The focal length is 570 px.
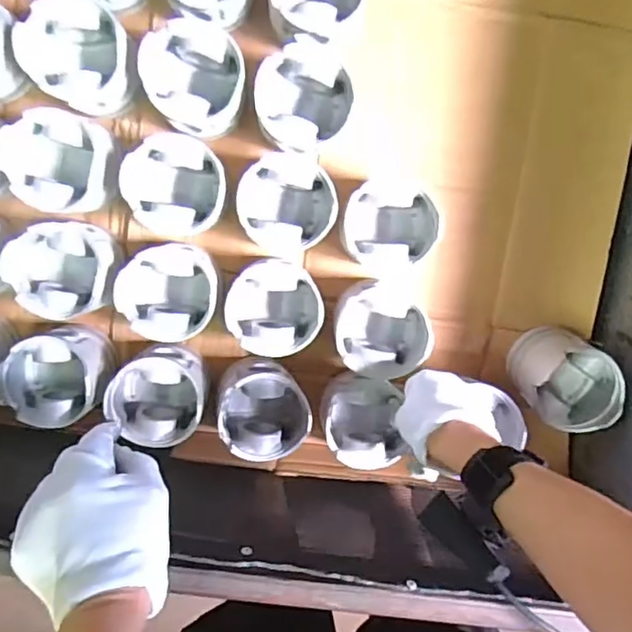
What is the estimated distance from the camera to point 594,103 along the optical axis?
1.991 feet

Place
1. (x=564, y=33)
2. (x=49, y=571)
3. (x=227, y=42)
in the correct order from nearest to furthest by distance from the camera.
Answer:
(x=49, y=571) → (x=227, y=42) → (x=564, y=33)

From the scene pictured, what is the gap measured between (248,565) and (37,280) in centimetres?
35.5

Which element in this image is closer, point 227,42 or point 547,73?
point 227,42

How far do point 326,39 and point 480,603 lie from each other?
50.6 centimetres

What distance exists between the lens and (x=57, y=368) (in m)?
0.62

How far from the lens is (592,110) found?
0.61 meters

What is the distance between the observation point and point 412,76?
1.855 ft

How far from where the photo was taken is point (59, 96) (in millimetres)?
534

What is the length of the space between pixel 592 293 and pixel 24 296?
1.970 ft

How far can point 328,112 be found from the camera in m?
0.58

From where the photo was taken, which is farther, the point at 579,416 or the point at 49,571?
the point at 579,416

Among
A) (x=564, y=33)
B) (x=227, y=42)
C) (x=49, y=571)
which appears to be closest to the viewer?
(x=49, y=571)

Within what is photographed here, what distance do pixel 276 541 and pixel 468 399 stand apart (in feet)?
1.41

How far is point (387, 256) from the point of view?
1.862 ft

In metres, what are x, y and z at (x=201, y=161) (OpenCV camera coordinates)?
(-0.109, -0.147, 0.545)

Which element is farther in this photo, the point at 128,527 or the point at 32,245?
the point at 32,245

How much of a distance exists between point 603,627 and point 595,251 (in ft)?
1.41

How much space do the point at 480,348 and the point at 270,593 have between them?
1.200 feet

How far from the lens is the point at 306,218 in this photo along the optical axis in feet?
1.94

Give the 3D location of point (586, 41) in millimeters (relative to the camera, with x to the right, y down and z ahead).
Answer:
(282, -286, 597)

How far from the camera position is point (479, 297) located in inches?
25.23

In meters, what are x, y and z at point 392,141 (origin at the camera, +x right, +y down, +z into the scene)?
(0.077, -0.177, 0.583)
